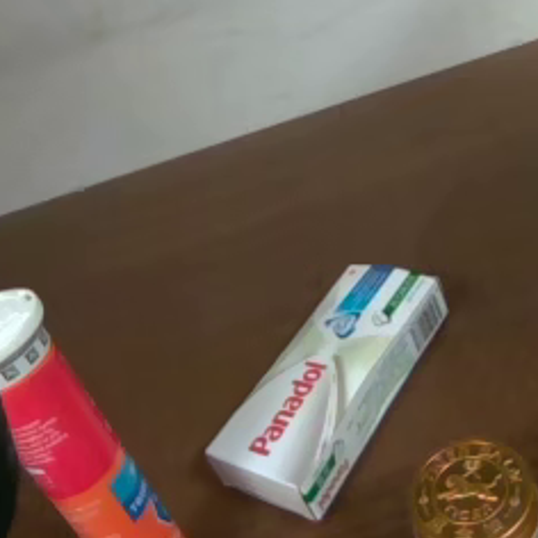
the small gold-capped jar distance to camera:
21 centimeters
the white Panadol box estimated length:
12 centimeters
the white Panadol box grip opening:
5 centimeters
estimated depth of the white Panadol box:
29 centimeters
